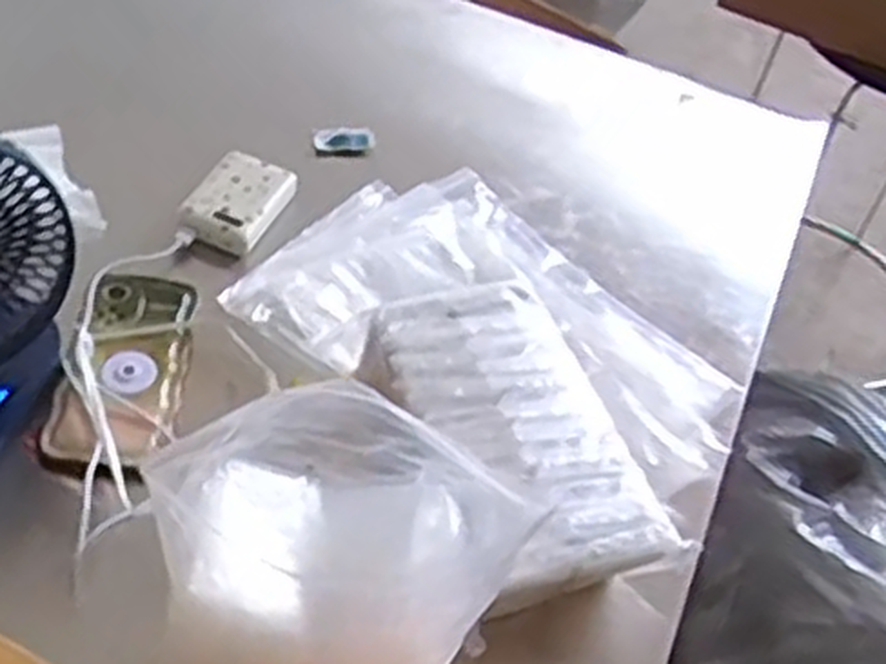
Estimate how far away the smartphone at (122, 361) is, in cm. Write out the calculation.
Edge pixels: (156, 275), (79, 476)
Real size parallel to the image plane ≈ 14.5 cm
Size in the image = √((156 − 79)² + (476 − 275)²) = 215 px
Focal length ≈ 1140 px
Distance from the camera = focal length × real size ÷ size in the image = 1140 × 14.5 ÷ 215 = 76.9 cm
